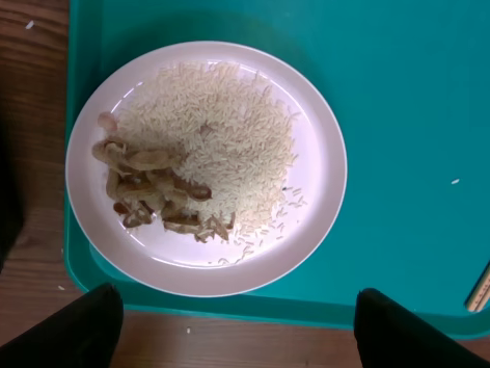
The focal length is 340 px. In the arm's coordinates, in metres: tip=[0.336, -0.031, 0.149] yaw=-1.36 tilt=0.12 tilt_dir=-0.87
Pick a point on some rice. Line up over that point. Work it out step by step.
Rice: pixel (205, 113)
Where the gripper would land: (216, 152)
Gap right in the picture: about -0.007 m
Gap up in the picture: about 0.024 m
Picture right, in the arm's axes = (cos(yaw), sin(yaw)) = (cos(-1.36), sin(-1.36)) = (0.209, -0.978)
Picture up, in the arm's axes = (-sin(yaw), cos(yaw)) = (0.978, 0.209)
Move = gap right * picture right + gap up * picture up = -0.007 * (0.209, -0.978) + 0.024 * (0.978, 0.209) = (0.022, 0.012) m
Goal = tip + move = (0.336, -0.031) + (0.022, 0.012) = (0.358, -0.019) m
Length of the move = sqrt(0.022^2 + 0.012^2) = 0.025 m
Lined up to begin with (within 0.02 m)? 0.025 >= 0.02, so no
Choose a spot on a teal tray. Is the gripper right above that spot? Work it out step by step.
Teal tray: pixel (438, 70)
Where the gripper would land: (216, 152)
Gap right in the picture: about 0.152 m
Gap up in the picture: about 0.051 m
Picture right, in the arm's axes = (cos(yaw), sin(yaw)) = (cos(-1.36), sin(-1.36)) = (0.209, -0.978)
Picture up, in the arm's axes = (-sin(yaw), cos(yaw)) = (0.978, 0.209)
Move = gap right * picture right + gap up * picture up = 0.152 * (0.209, -0.978) + 0.051 * (0.978, 0.209) = (0.082, -0.138) m
Goal = tip + move = (0.336, -0.031) + (0.082, -0.138) = (0.418, -0.169) m
Length of the move = sqrt(0.082^2 + (-0.138)^2) = 0.161 m
Lined up (within 0.02 m)? 0.161 >= 0.02, so no
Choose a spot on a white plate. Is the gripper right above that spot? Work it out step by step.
White plate: pixel (178, 264)
Where the gripper would land: (216, 152)
Gap right in the picture: about -0.032 m
Gap up in the picture: about -0.095 m
Picture right, in the arm's axes = (cos(yaw), sin(yaw)) = (cos(-1.36), sin(-1.36)) = (0.209, -0.978)
Picture up, in the arm's axes = (-sin(yaw), cos(yaw)) = (0.978, 0.209)
Move = gap right * picture right + gap up * picture up = -0.032 * (0.209, -0.978) + (-0.095) * (0.978, 0.209) = (-0.100, 0.011) m
Goal = tip + move = (0.336, -0.031) + (-0.100, 0.011) = (0.236, -0.020) m
Length of the move = sqrt((-0.100)^2 + 0.011^2) = 0.101 m
Lined up (within 0.02 m)? 0.101 >= 0.02, so no
